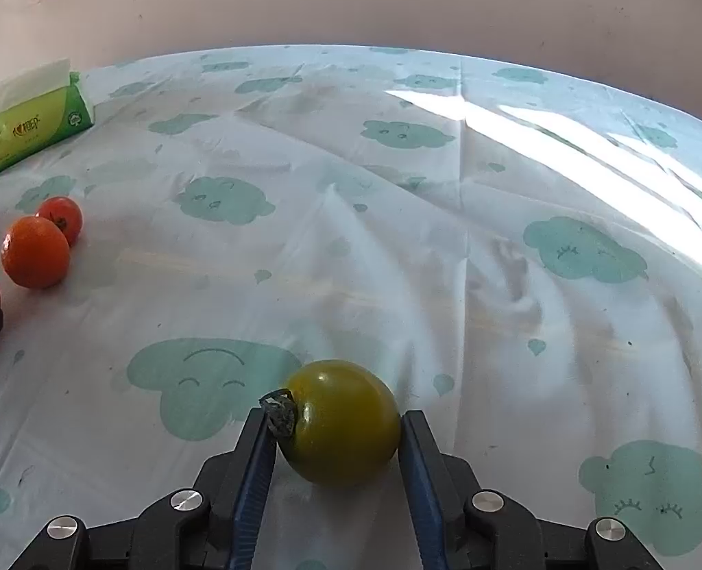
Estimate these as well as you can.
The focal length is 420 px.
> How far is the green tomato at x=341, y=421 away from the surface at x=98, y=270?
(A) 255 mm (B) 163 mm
B
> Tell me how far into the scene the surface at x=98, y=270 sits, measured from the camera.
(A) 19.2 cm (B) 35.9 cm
A
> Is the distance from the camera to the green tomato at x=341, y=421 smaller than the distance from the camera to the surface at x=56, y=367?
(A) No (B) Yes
B
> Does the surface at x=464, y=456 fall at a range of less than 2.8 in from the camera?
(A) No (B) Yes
A
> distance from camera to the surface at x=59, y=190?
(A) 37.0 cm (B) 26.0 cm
B
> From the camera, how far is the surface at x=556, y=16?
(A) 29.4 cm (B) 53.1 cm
B
